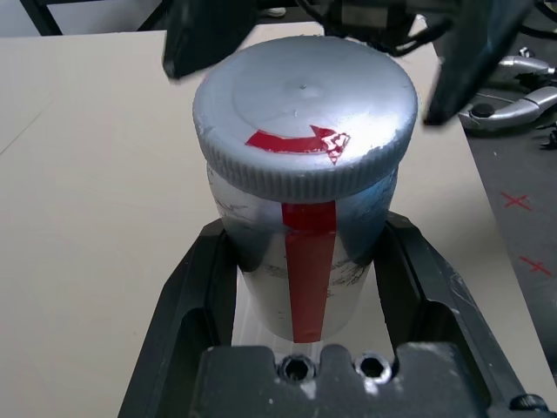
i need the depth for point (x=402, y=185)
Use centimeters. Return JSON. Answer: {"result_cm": 35}
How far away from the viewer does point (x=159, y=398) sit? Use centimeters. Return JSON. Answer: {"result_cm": 6}
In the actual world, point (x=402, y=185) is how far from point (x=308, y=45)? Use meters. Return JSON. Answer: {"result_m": 0.28}
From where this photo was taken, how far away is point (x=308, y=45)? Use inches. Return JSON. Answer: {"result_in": 4}
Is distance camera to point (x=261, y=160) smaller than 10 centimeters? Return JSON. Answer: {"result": true}
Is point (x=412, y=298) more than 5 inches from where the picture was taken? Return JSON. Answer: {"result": false}
